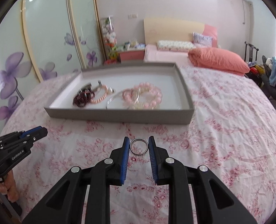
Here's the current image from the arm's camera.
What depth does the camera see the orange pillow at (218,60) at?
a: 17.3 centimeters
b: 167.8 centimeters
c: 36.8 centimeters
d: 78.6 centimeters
d
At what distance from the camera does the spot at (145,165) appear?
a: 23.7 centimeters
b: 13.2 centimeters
b
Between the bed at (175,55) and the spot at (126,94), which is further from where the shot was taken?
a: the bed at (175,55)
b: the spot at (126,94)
a
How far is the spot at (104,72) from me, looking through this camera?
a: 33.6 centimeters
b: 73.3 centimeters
a
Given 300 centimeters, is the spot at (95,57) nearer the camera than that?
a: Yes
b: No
a
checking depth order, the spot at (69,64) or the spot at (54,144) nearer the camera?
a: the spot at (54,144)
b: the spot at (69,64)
a
